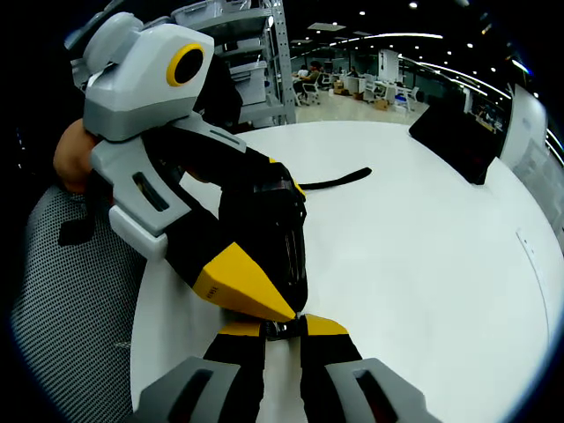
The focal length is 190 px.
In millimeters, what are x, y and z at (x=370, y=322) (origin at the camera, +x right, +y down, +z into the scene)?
(65, 75, 115)

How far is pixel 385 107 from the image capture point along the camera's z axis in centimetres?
285.8

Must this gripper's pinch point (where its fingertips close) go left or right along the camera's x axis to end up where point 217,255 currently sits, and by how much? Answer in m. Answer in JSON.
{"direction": "left", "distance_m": 0.033}

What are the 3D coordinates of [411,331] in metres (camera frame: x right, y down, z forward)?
(0.100, 0.085, 0.102)

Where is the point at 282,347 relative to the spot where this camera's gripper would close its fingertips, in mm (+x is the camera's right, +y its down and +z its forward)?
(-5, 27, -13)

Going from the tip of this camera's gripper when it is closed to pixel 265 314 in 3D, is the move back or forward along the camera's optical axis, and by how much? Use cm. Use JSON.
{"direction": "back", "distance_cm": 4.2}

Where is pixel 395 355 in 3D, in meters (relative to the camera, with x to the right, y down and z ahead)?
(0.082, 0.098, 0.093)

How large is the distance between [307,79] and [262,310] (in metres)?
4.566

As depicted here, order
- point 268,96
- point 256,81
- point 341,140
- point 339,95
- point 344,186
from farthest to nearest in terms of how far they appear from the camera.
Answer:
1. point 339,95
2. point 268,96
3. point 256,81
4. point 341,140
5. point 344,186

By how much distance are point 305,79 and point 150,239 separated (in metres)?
4.550

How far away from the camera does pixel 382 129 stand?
361 mm

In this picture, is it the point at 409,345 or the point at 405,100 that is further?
the point at 405,100

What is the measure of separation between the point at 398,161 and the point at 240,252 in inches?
11.62

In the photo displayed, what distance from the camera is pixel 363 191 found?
210mm

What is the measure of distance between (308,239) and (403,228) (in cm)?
10.3

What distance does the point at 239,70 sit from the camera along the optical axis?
0.730 m

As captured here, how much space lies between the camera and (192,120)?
0.121 m

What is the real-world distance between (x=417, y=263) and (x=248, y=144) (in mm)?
358

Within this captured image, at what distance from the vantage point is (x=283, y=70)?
640mm

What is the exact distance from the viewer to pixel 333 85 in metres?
3.696

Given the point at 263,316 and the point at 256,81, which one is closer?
the point at 263,316

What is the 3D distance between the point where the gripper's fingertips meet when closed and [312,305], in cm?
1.8

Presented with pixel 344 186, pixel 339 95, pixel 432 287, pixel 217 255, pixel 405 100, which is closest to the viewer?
pixel 217 255

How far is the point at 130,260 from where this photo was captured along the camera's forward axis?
6.81 inches

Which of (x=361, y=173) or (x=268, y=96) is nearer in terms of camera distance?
(x=361, y=173)

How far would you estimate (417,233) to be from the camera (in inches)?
6.36
